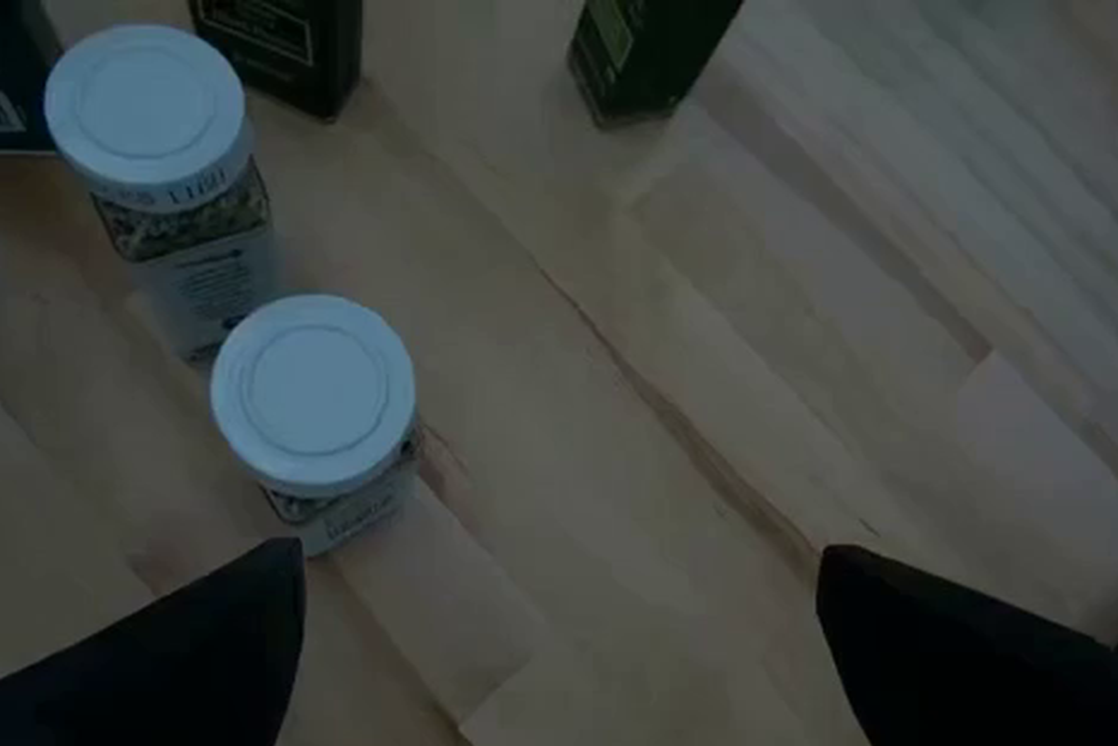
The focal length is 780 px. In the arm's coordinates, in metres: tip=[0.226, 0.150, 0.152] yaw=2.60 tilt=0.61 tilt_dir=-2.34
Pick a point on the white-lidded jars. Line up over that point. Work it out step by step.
White-lidded jars: pixel (317, 394)
Where the gripper would land: (458, 598)
Offset right in the picture: about -0.042 m
Offset up in the picture: about 0.041 m
Picture right, in the arm's axes = (cos(yaw), sin(yaw)) = (cos(2.60), sin(2.60)) = (-0.857, 0.516)
Picture up, in the arm's axes = (-sin(yaw), cos(yaw)) = (-0.516, -0.857)
Move = offset right * picture right + offset up * picture up = -0.042 * (-0.857, 0.516) + 0.041 * (-0.516, -0.857) = (0.015, -0.057) m
New position = tip + move = (0.226, 0.150) + (0.015, -0.057) = (0.241, 0.093) m
Distance to move = sqrt(0.015^2 + (-0.057)^2) = 0.059 m
Lined up before moving (within 0.02 m)? 0.059 >= 0.02, so no
